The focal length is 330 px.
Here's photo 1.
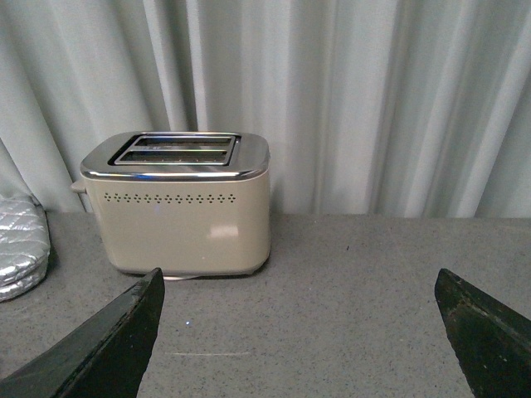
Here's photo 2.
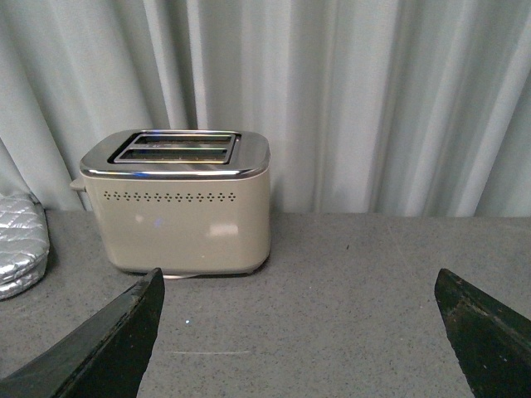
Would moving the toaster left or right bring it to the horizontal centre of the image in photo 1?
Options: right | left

right

